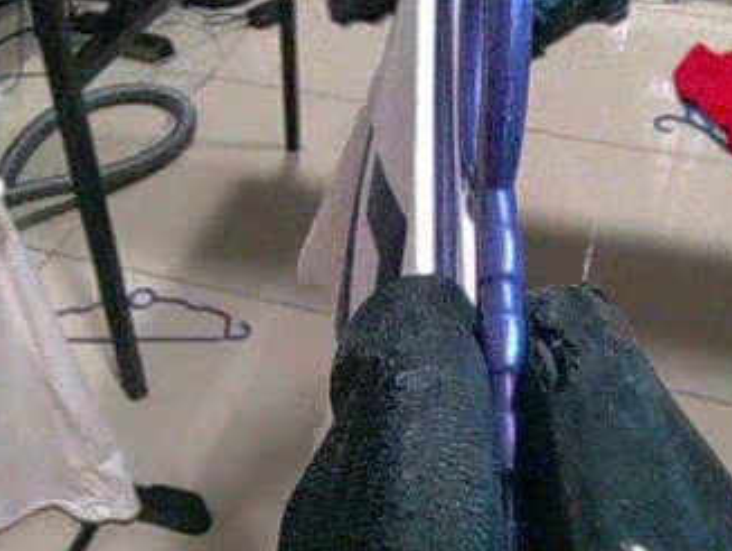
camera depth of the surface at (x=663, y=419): 6.9 cm.
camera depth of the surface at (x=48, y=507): 110.6 cm.
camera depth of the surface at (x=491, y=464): 6.5 cm.
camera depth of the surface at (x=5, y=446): 96.1 cm.
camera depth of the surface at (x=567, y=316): 8.2 cm.
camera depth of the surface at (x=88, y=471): 104.0 cm.
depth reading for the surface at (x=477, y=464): 6.4 cm.
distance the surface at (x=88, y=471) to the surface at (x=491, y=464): 104.7 cm.
